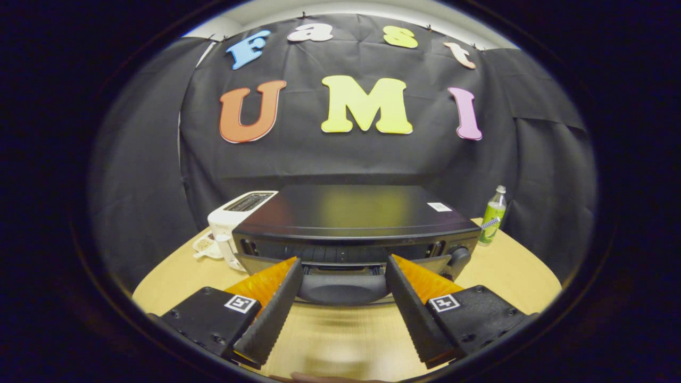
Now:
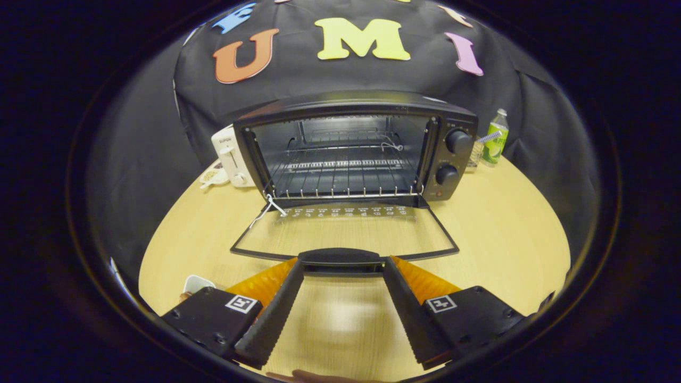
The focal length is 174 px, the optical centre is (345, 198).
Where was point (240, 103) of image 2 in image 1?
[240, 171]
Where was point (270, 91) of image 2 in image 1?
[271, 163]
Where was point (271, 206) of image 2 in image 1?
hidden
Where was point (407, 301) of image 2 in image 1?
on the gripper
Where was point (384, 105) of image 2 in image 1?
[392, 237]
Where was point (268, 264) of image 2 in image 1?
hidden
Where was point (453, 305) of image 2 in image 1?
on the gripper
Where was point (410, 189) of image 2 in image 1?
hidden
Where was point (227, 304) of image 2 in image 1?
on the gripper
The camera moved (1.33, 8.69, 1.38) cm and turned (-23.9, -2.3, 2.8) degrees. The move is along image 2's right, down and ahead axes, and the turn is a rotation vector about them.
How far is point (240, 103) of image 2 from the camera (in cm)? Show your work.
Same point in image 1: (240, 171)
Lens distortion: too large to triangulate
Estimated depth ≈ 48.0 cm
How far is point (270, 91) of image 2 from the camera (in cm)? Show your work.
Same point in image 1: (271, 163)
Lens distortion: too large to triangulate
Estimated depth ≈ 46.7 cm
